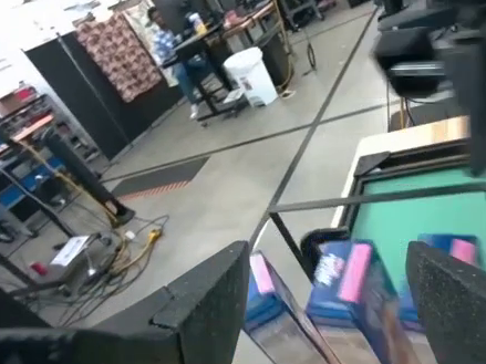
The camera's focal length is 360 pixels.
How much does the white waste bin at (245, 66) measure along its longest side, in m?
0.634

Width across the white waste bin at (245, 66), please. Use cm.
36.1

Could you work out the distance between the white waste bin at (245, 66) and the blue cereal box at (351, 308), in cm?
410.4

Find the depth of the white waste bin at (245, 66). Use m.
4.016

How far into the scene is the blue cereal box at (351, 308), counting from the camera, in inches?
9.7

